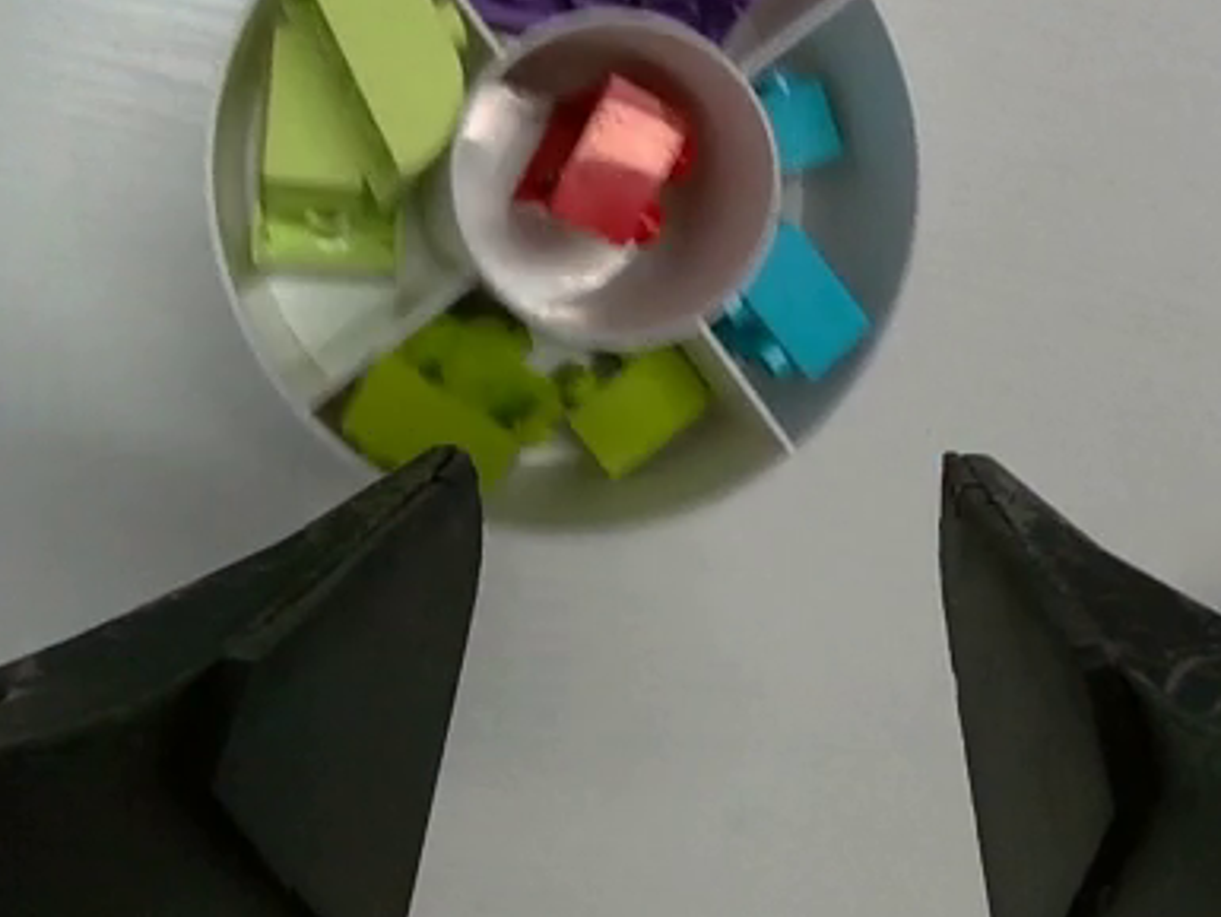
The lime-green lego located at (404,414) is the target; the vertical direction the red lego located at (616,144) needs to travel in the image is down.
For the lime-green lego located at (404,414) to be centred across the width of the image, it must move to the right.
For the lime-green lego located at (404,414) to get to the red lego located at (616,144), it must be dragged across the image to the right.
